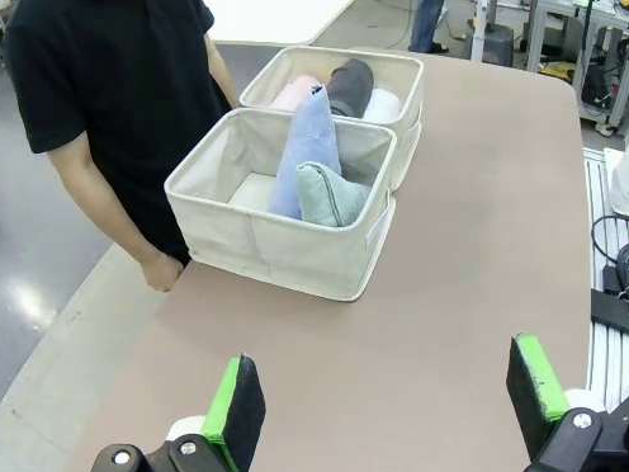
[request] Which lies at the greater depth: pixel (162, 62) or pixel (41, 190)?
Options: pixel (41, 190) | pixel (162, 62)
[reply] pixel (41, 190)
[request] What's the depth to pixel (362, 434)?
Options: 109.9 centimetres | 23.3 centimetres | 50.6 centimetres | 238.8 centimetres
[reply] 50.6 centimetres
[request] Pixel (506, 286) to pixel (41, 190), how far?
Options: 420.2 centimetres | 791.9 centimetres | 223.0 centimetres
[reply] 223.0 centimetres
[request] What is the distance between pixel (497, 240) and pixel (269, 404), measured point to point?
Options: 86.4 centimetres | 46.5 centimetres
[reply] 46.5 centimetres
